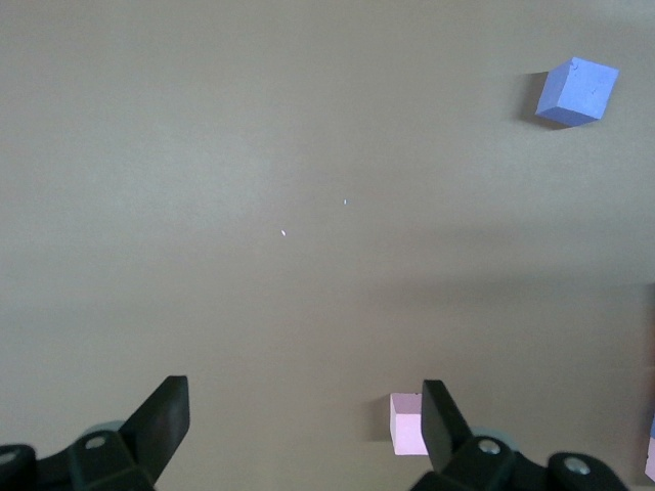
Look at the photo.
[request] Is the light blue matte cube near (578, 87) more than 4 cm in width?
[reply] yes
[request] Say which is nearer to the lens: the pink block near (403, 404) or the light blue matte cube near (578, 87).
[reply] Looks like the light blue matte cube.
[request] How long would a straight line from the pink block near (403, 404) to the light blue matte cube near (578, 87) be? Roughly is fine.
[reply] Close to 0.49 m.
